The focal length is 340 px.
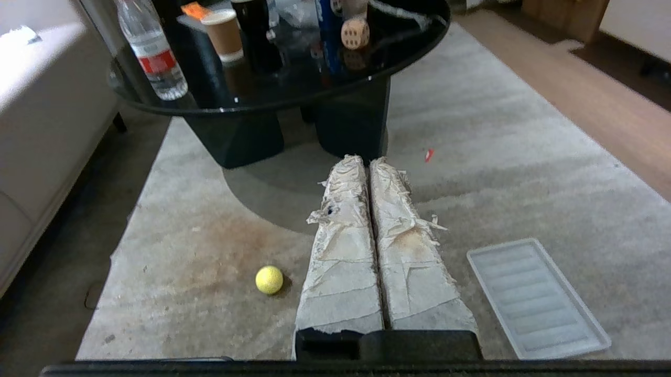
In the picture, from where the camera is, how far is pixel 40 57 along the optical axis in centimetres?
102.8

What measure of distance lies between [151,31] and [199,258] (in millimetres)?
590

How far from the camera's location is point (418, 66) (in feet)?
5.208

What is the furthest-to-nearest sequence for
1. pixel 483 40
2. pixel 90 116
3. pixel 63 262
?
pixel 483 40, pixel 90 116, pixel 63 262

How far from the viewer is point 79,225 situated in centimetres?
111.1

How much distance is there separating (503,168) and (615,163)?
0.322 metres

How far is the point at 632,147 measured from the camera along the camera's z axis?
104.3cm

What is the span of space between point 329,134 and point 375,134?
19.0 cm

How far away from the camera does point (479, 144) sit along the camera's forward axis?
113.9cm

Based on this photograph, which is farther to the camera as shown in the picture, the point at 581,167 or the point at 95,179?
the point at 95,179

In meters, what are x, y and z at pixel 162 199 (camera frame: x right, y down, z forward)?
(-0.596, 0.032, 1.152)

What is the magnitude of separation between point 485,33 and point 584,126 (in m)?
0.869

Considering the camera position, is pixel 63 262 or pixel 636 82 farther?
pixel 636 82

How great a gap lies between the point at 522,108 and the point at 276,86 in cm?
100.0

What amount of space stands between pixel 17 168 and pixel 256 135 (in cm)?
62.8

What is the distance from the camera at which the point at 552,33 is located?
5.444ft

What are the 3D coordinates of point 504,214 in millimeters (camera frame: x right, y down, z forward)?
(461, 69, 919)

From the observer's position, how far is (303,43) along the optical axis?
843 millimetres

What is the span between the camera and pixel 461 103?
132.8 cm

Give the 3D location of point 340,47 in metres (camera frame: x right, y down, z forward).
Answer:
(0.010, -0.334, 0.791)

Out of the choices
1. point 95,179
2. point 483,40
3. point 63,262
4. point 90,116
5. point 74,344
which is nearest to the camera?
point 74,344

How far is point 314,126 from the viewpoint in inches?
52.57

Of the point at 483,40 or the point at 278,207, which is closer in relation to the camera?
the point at 278,207
